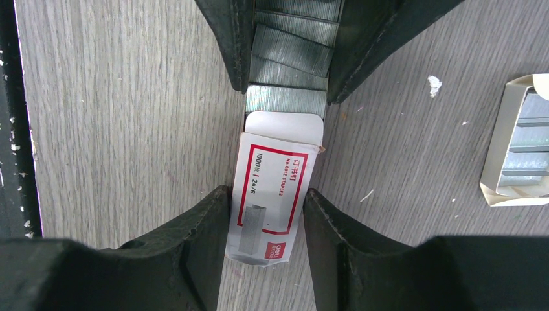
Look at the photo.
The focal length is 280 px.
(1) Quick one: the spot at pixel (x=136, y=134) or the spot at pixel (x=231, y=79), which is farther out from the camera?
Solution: spot at pixel (x=136, y=134)
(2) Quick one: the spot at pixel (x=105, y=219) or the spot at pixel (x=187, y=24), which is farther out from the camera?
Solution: spot at pixel (x=105, y=219)
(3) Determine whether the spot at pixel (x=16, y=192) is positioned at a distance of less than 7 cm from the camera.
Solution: no
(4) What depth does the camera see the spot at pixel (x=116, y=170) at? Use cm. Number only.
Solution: 14.5
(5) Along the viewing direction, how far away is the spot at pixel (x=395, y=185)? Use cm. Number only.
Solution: 15.3
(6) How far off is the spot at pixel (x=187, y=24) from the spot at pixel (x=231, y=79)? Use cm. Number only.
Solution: 3.8
